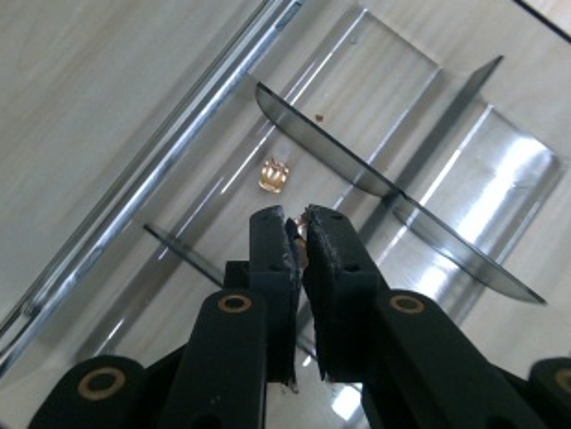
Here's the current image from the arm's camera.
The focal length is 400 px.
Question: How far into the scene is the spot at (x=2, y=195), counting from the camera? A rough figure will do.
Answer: In this image, the depth of the spot at (x=2, y=195) is roughly 145 millimeters.

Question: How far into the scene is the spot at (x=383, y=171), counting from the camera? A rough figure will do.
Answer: In this image, the depth of the spot at (x=383, y=171) is roughly 161 millimeters.

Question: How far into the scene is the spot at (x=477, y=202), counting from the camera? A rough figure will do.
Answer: In this image, the depth of the spot at (x=477, y=202) is roughly 164 millimeters.

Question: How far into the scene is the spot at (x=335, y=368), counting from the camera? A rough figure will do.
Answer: In this image, the depth of the spot at (x=335, y=368) is roughly 81 millimeters.

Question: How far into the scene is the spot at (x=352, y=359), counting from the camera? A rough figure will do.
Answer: In this image, the depth of the spot at (x=352, y=359) is roughly 80 millimeters.

